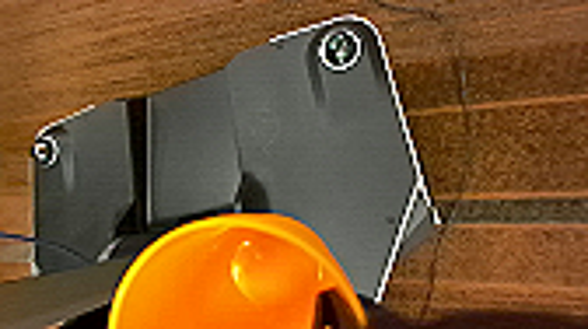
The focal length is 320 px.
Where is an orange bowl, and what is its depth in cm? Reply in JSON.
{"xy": [232, 271], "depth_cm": 15.1}
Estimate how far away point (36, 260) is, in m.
0.57
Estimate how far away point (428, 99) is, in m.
0.53
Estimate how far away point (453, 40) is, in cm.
50.8
